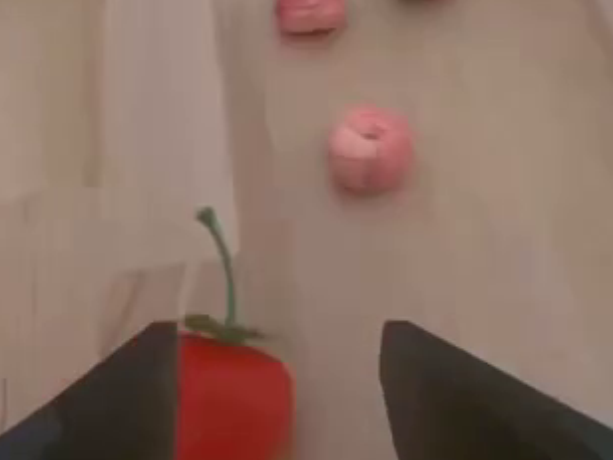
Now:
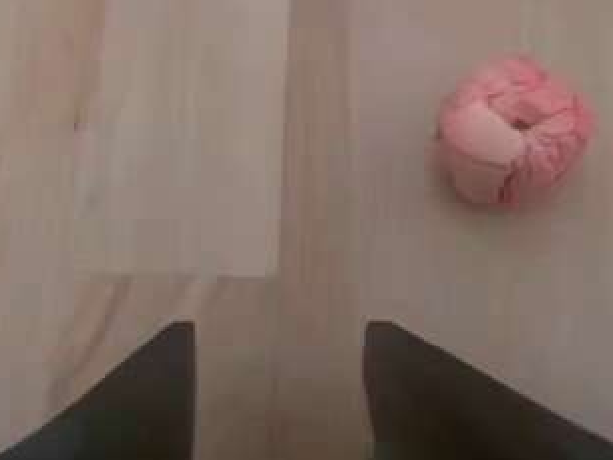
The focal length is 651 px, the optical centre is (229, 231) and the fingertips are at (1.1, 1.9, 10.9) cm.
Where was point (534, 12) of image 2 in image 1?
[373, 84]
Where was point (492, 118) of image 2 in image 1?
[354, 135]
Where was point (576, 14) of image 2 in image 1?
[397, 83]
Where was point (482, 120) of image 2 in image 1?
[349, 137]
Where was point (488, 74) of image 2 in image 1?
[349, 114]
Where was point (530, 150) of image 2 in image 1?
[379, 150]
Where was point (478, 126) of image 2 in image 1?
[348, 140]
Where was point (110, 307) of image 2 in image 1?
[132, 294]
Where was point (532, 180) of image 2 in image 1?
[383, 168]
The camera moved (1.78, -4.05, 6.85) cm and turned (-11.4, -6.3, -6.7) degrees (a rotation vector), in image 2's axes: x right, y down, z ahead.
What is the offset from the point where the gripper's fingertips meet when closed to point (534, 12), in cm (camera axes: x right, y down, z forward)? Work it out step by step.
In image 1: (373, 84)
Lens distortion: small
Without the rotation = (373, 84) rotated by (11.4, 6.3, 6.7) degrees = (489, -43)
Parallax in y = -43 - 12 = -55 px
Pixels from centre = -43 - 231 = -274 px
Depth = (focal length * move down - pixels from centre * move ahead) / parallax = (651 * (-4.05) - (-274) * 6.85) / (-55) = (-2636.55 - (-1876.9)) / (-55) = -759.65 / (-55) = 13.8 cm
Right of the camera = (x - centre x) * depth / focal length = (534 - 229) * 13.8 / 651 = 6.5 cm
Down from the camera = (y - centre y) * depth / focal length = (12 - 231) * 13.8 / 651 = -4.6 cm
From the fingertips = (right, down, depth) - fingertips = (6.5, -4.6, 13.8) - (1.1, 1.9, 10.9) = (5.4, -6.5, 2.9) cm
Would the fingertips close on that exact spot? no
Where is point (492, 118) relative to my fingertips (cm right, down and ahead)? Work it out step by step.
In image 1: (354, 135)
Lens distortion: small
Without the rotation = (354, 135) rotated by (11.4, 6.3, 6.7) degrees = (458, 13)
Parallax in y = 13 - 118 = -105 px
Pixels from centre = 13 - 231 = -218 px
Depth = (focal length * move down - pixels from centre * move ahead) / parallax = (651 * (-4.05) - (-218) * 6.85) / (-105) = (-2636.55 - (-1493.3)) / (-105) = -1143.25 / (-105) = 10.9 cm
Right of the camera = (x - centre x) * depth / focal length = (492 - 229) * 10.9 / 651 = 4.4 cm
Down from the camera = (y - centre y) * depth / focal length = (118 - 231) * 10.9 / 651 = -1.9 cm
From the fingertips = (right, down, depth) - fingertips = (4.4, -1.9, 10.9) - (1.1, 1.9, 10.9) = (3.3, -3.8, 0.0) cm
Would the fingertips close on that exact spot? no
